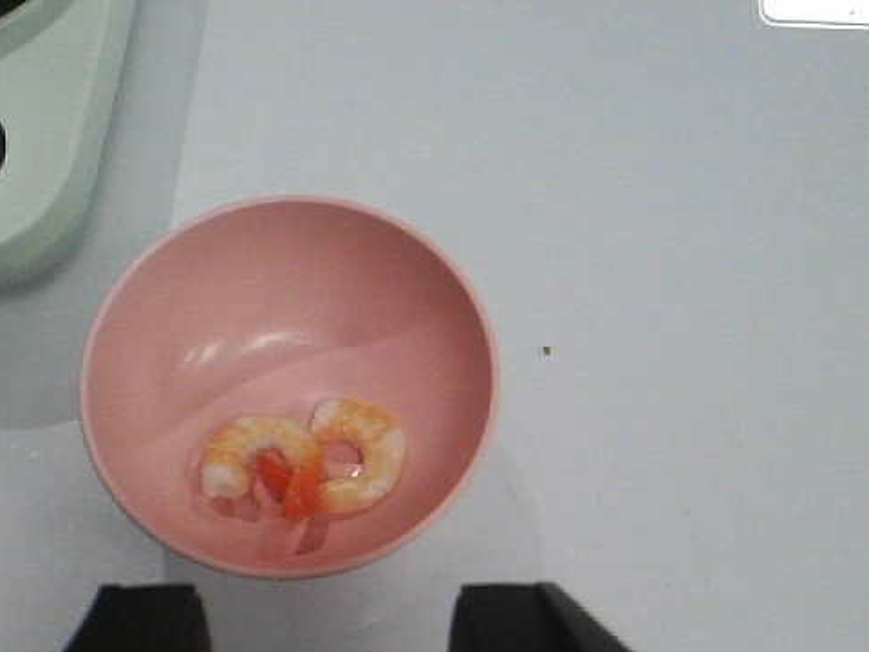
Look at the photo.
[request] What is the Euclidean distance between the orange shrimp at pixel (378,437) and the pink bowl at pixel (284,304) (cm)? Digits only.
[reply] 6.3
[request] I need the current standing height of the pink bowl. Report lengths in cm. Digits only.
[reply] 5.9
